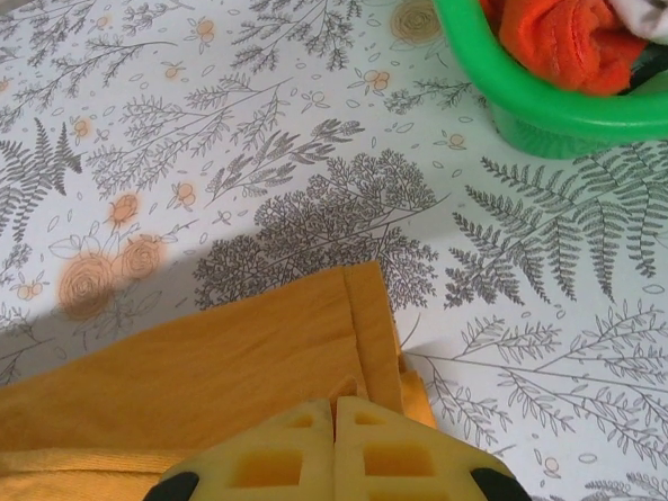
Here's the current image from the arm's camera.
depth reading for point (74,199) (cm): 30
depth to point (20,178) (cm): 32
front-most of point (32,50), point (226,298): point (226,298)
depth to point (322,347) (cm): 23
depth to point (653,485) (cm): 20
point (44,331) z distance from camera (cm): 28
3D dist point (44,331) to point (32,50) (cm): 24
